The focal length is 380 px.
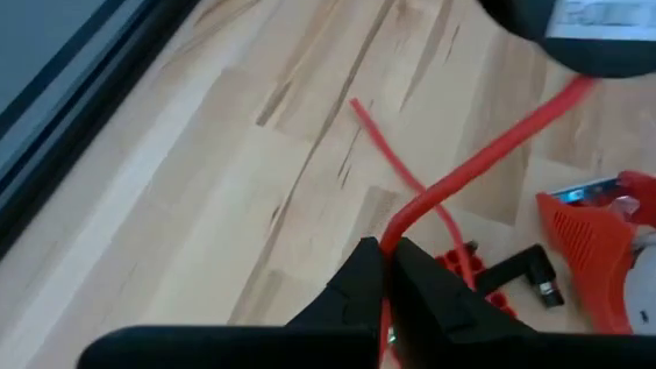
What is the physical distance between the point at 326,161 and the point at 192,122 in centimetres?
9.7

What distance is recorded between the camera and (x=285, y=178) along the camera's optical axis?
0.237 m

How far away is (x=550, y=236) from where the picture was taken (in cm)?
20.2

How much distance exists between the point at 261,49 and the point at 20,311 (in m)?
0.221

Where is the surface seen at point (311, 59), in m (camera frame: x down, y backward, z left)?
(-0.091, -0.278, 0.012)

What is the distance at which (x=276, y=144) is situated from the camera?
248 millimetres

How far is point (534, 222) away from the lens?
212 mm

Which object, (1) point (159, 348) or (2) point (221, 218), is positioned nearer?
(1) point (159, 348)

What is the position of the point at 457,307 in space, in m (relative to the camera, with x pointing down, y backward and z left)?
(0.021, -0.064, -0.023)

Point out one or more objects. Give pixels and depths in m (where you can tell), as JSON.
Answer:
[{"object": "spool", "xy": [585, 27], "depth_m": 0.083}, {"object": "thin red cord", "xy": [480, 155]}]

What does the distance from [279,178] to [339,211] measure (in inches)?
1.71

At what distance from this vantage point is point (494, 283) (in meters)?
0.183

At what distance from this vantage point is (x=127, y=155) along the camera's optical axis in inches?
9.96

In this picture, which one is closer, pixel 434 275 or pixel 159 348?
pixel 159 348

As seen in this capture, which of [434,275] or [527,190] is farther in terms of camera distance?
[527,190]

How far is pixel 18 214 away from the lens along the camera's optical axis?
230 mm

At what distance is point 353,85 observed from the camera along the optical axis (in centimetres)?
26.5
